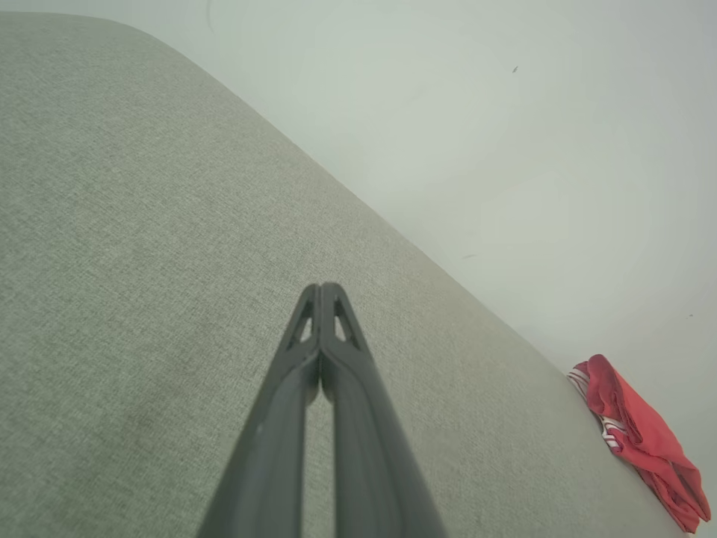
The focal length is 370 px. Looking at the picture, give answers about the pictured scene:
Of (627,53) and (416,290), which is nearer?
(416,290)

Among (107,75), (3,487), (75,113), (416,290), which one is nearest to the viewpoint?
(3,487)

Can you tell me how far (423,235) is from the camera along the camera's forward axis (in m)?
0.702

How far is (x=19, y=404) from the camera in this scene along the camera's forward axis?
120 millimetres

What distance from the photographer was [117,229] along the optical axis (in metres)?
0.191

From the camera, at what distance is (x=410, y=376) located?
0.281 metres

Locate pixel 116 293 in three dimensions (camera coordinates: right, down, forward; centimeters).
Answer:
(-12.2, 1.2, 16.9)

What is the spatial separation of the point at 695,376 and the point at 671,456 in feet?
1.395

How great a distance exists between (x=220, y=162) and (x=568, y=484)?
429mm

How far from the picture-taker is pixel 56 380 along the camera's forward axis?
13.2 centimetres

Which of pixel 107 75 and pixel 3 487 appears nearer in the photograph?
pixel 3 487

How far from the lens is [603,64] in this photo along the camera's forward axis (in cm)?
56.1

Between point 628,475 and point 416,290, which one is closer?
point 416,290

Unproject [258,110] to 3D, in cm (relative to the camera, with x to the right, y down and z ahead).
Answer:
(-16.8, -26.8, 60.6)

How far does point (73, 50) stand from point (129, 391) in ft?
1.011

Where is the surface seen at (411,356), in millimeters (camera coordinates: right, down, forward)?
(43, 71, 300)

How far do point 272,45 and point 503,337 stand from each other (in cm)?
55.0

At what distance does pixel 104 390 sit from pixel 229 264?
4.19 inches

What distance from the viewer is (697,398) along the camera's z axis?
843 mm

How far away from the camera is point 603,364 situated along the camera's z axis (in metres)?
0.605

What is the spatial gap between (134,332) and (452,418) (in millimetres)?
233

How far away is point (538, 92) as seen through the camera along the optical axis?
58.4cm

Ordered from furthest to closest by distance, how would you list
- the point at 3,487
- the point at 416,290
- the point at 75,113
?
the point at 416,290
the point at 75,113
the point at 3,487
